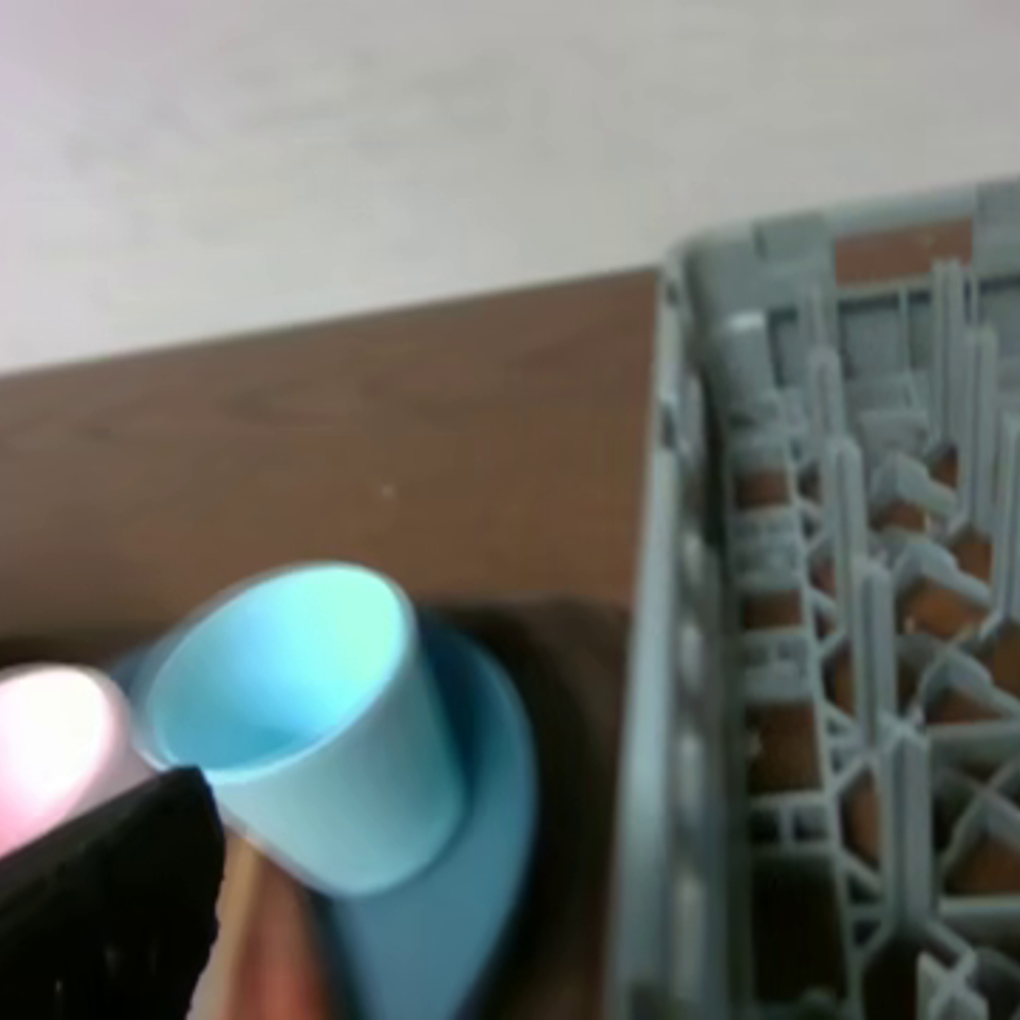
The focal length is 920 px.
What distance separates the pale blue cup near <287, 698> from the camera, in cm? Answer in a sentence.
Along the camera's viewing axis, the pale blue cup near <287, 698> is 29.0 centimetres out.

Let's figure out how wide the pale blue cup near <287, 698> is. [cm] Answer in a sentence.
The pale blue cup near <287, 698> measures 7.3 centimetres across.

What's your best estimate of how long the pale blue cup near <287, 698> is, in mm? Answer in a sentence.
Judging from the image, the pale blue cup near <287, 698> is about 103 millimetres long.

